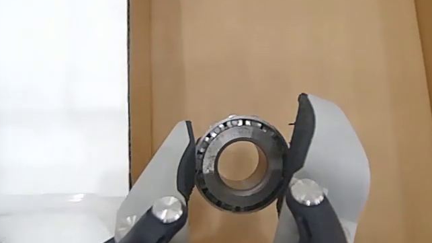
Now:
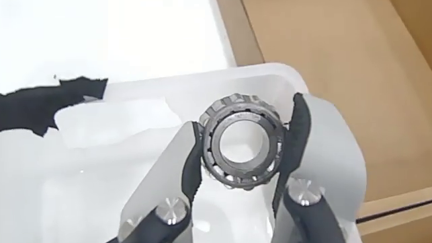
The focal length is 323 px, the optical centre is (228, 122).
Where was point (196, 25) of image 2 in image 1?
[113, 16]
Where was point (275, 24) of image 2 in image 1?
[226, 28]
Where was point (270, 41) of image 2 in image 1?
[210, 56]
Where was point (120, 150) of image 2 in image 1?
out of view
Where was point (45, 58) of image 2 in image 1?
out of view
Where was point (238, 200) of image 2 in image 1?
out of view
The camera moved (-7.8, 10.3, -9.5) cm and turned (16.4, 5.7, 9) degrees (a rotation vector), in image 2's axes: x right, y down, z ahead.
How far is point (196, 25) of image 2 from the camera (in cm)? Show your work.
In image 1: (113, 16)
Lens distortion: small
Without the rotation = (113, 16) rotated by (-16.4, -5.7, -9) degrees = (73, 131)
Disparity in x = 73 − 196 = -123 px
Pixels from centre = 73 − 228 = -155 px
Depth = (focal length × move right − pixels from centre × move ahead) / disparity = (323 × (-7.8) − (-155) × (-9.5)) / (-123) = (-2519.4 − 1472.5) / (-123) = -3991.9 / (-123) = 32.5 cm
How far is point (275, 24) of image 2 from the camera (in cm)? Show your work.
In image 1: (226, 28)
Lens distortion: small
Without the rotation = (226, 28) rotated by (-16.4, -5.7, -9) degrees = (187, 126)
Disparity in y = 126 − 24 = 102 px
Pixels from centre = 126 − 122 = 4 px
Depth = (focal length × move down − pixels from centre × move ahead) / disparity = (323 × 10.3 − 4 × (-9.5)) / 102 = (3326.9 − (-38)) / 102 = 3364.9 / 102 = 33.0 cm
